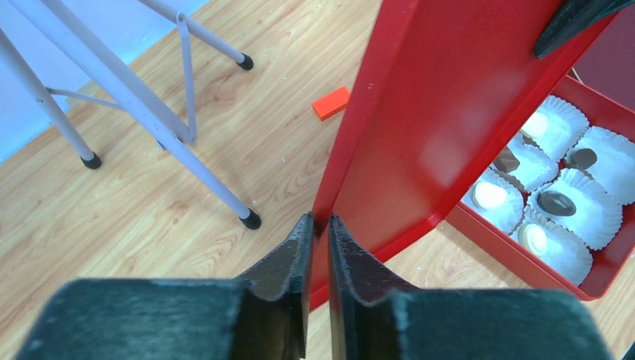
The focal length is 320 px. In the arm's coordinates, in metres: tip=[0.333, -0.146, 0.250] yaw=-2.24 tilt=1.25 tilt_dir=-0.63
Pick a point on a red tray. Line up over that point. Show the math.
Red tray: at (607, 114)
Going straight down, the gripper lands at: (320, 221)
Offset right in the image ≈ 0.304 m
Offset up in the image ≈ 0.167 m
Image right, in the arm's axes = (cos(yaw), sin(yaw)) = (cos(-2.24), sin(-2.24)) = (-0.620, -0.784)
Image up, in the arm's axes = (-sin(yaw), cos(yaw)) = (0.784, -0.620)
Move = offset right × image right + offset up × image up = 0.304 × (-0.620, -0.784) + 0.167 × (0.784, -0.620) = (-0.058, -0.342) m
New position = tip + move = (0.333, -0.146) + (-0.058, -0.342) = (0.275, -0.488) m
Length of the move = √((-0.058)² + (-0.342)²) = 0.347 m
Lined up before moving (within 0.02 m)? 0.347 ≥ 0.02, so no
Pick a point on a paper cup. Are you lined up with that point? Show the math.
Paper cup: at (594, 223)
Going straight down, the gripper lands at: (320, 221)
Offset right in the image ≈ 0.272 m
Offset up in the image ≈ 0.048 m
Image right, in the arm's axes = (cos(yaw), sin(yaw)) = (cos(-2.24), sin(-2.24)) = (-0.620, -0.784)
Image up, in the arm's axes = (-sin(yaw), cos(yaw)) = (0.784, -0.620)
Move = offset right × image right + offset up × image up = 0.272 × (-0.620, -0.784) + 0.048 × (0.784, -0.620) = (-0.131, -0.243) m
New position = tip + move = (0.333, -0.146) + (-0.131, -0.243) = (0.202, -0.389) m
Length of the move = √((-0.131)² + (-0.243)²) = 0.276 m
Lined up (within 0.02 m)? 0.276 ≥ 0.02, so no
